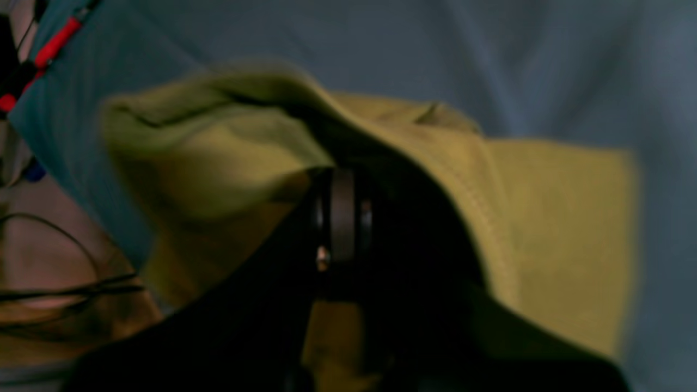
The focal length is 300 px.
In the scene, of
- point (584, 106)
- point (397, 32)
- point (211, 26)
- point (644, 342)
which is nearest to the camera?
point (644, 342)

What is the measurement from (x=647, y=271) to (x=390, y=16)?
19.7 cm

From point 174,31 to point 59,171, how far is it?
0.191 meters

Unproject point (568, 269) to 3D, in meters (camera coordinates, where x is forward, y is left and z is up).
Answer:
(0.125, -0.092, -0.031)

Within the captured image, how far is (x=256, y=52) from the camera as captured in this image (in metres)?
0.238

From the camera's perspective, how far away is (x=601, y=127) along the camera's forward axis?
0.463ft

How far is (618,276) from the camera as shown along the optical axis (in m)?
0.120

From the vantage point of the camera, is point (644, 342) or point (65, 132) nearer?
point (644, 342)

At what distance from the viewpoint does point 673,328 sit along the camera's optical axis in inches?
4.48

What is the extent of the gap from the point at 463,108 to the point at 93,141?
339 mm

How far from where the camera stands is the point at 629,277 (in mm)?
121

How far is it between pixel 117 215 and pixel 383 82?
0.828ft

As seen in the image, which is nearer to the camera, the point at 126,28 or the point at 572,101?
the point at 572,101

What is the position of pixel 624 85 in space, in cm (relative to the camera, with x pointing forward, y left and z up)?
(14.2, -13.3, 5.4)

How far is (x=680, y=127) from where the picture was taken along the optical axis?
0.130 metres

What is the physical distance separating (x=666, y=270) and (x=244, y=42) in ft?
0.968

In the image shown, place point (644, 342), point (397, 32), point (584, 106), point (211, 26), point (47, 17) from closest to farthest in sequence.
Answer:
point (644, 342), point (584, 106), point (397, 32), point (211, 26), point (47, 17)

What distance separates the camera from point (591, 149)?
139 millimetres

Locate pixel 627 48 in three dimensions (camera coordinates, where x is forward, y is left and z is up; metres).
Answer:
(0.146, -0.138, 0.074)

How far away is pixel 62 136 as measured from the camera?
1.043 feet

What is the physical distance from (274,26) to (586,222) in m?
0.244

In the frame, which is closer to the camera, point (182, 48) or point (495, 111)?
point (495, 111)

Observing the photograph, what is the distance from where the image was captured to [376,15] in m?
0.205
